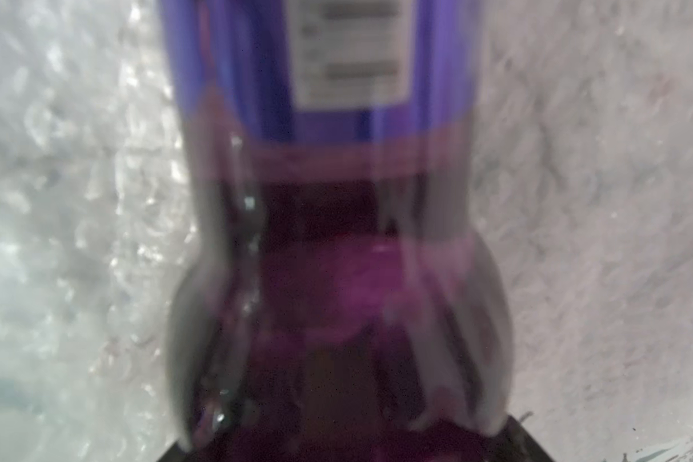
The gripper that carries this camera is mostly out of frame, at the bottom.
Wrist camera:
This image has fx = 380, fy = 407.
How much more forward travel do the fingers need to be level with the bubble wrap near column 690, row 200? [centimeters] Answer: Roughly 4.5 cm
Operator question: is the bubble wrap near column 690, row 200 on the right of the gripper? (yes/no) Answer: Yes
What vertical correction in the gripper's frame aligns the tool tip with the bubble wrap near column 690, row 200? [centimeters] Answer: 4.1 cm up
